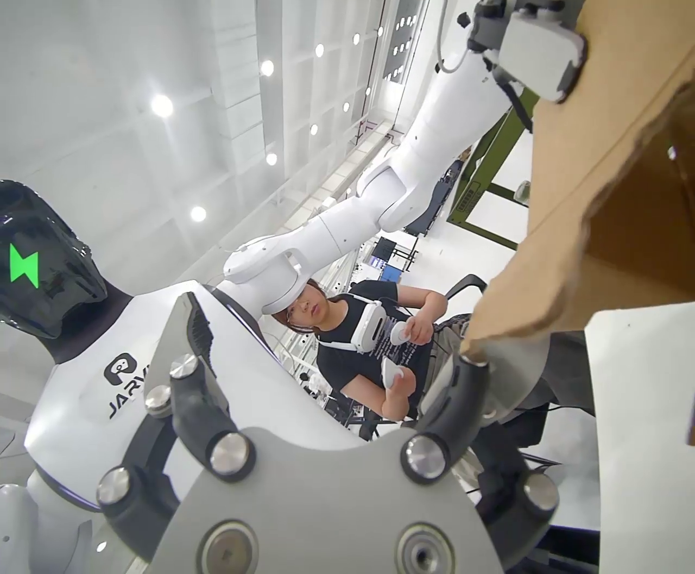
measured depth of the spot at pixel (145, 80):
305 cm
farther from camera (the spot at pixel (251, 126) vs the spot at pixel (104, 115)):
The spot at pixel (251, 126)
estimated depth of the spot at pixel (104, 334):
30 cm
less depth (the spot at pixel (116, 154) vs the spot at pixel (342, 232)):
The spot at pixel (342, 232)
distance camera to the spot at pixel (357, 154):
636 cm
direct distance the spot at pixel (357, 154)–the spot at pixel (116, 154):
481 cm
